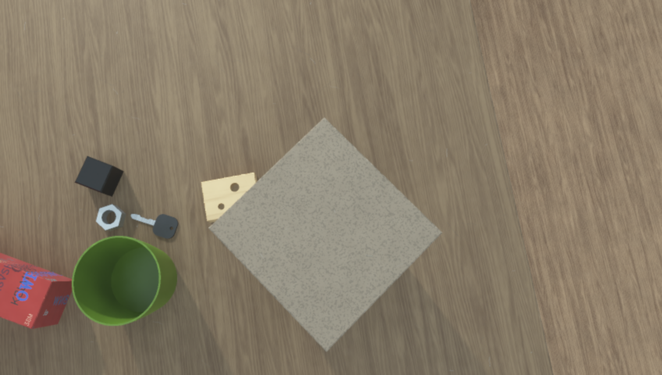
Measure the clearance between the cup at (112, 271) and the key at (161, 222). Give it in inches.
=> 0.5
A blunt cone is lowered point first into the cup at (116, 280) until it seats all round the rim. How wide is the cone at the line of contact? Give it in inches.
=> 3.3
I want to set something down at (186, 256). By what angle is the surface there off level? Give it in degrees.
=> 0
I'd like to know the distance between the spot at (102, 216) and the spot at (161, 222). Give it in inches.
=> 2.6
